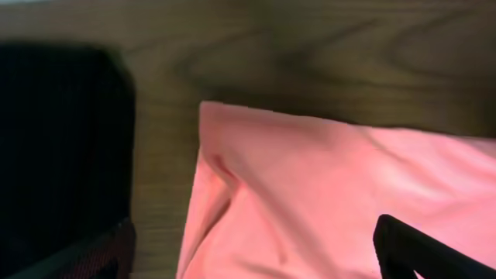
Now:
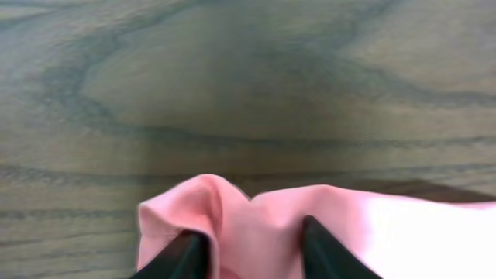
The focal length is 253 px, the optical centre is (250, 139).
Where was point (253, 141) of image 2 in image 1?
[261, 94]
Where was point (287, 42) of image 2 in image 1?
[280, 53]
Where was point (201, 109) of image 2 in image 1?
[239, 79]
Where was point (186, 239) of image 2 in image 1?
on the gripper
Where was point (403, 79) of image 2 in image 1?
[331, 72]
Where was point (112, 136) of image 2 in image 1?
[199, 87]
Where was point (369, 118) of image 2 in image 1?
[314, 87]
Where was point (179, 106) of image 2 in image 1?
[230, 77]
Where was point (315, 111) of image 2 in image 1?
[290, 83]
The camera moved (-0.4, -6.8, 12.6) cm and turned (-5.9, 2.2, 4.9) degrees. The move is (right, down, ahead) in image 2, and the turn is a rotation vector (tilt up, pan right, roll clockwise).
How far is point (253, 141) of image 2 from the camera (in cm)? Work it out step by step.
Same point in image 1: (261, 94)
Lens distortion: small
Without the rotation = (261, 94) rotated by (5.9, -2.2, -4.9) degrees = (246, 66)
Parallax in y = 66 - 141 = -75 px
Pixels from centre = 66 - 139 = -73 px
Depth = (focal length * move down - pixels from centre * move ahead) / parallax = (253 * (-6.8) - (-73) * 12.6) / (-75) = (-1720.4 - (-919.8)) / (-75) = -800.6 / (-75) = 10.7 cm
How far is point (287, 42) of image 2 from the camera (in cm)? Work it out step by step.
Same point in image 1: (280, 53)
Lens distortion: small
Without the rotation = (280, 53) rotated by (5.9, -2.2, -4.9) degrees = (262, 21)
Parallax in x = 262 - 287 = -25 px
Pixels from centre = 262 - 250 = 12 px
Depth = (focal length * move right - pixels from centre * move ahead) / parallax = (253 * (-0.4) - 12 * 12.6) / (-25) = (-101.2 - 151.2) / (-25) = -252.4 / (-25) = 10.1 cm
